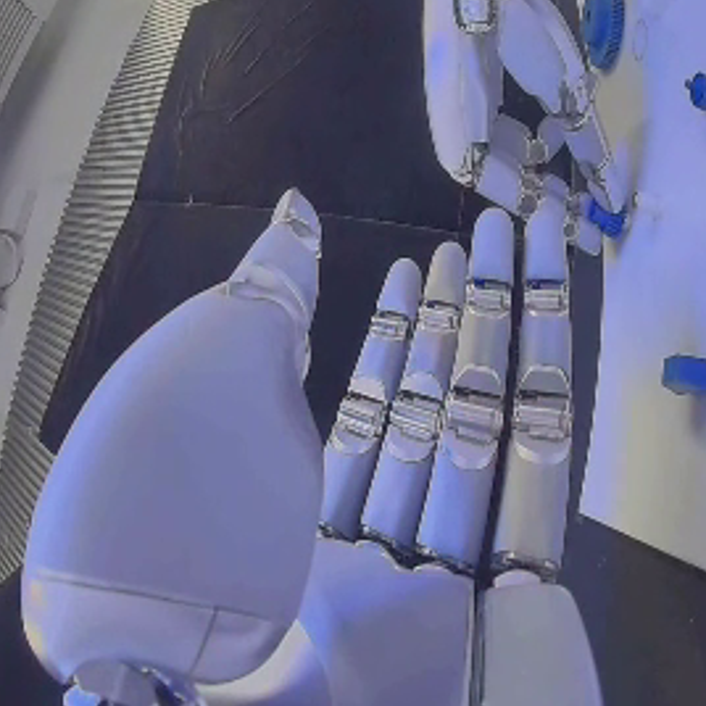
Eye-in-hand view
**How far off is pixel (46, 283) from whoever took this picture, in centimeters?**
124 centimeters

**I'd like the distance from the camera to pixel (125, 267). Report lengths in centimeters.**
103 centimeters

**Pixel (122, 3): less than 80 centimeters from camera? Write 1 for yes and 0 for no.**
0

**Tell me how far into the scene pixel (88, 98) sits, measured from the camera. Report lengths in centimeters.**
134 centimeters

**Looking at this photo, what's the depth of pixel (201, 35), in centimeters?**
108 centimeters

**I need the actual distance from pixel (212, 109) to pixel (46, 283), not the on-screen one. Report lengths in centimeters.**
107 centimeters

